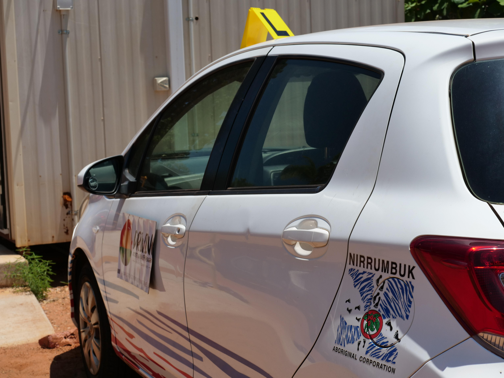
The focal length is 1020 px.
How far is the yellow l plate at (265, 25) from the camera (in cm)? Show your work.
Edges: (243, 35), (294, 34)
True span ~ 17.6 cm
Span in the image = sqrt((294 - 243)**2 + (35 - 34)**2) = 51 px
Distance = focal length * true span / span in the image = 1020 * 17.6 / 51 = 352.0 cm
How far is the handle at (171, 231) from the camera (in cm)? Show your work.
Edges: (161, 228), (185, 232)
True span ~ 7.9 cm
Span in the image = sqrt((185 - 161)**2 + (232 - 228)**2) = 24 px
Distance = focal length * true span / span in the image = 1020 * 7.9 / 24 = 335.8 cm
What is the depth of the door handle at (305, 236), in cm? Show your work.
Edges: (282, 236), (328, 238)
True span ~ 11.2 cm
Span in the image = sqrt((328 - 282)**2 + (238 - 236)**2) = 46 px
Distance = focal length * true span / span in the image = 1020 * 11.2 / 46 = 248.3 cm
